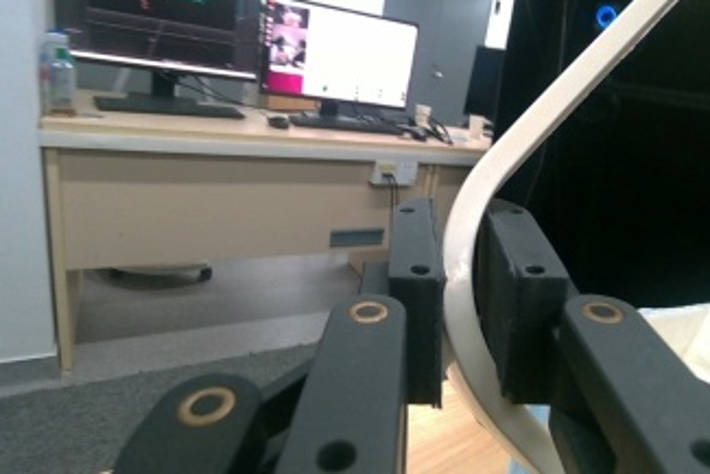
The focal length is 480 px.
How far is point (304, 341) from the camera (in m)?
1.661
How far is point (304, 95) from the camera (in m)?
1.778
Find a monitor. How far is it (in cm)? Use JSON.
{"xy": [339, 53], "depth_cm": 177.6}
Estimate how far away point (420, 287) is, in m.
0.080
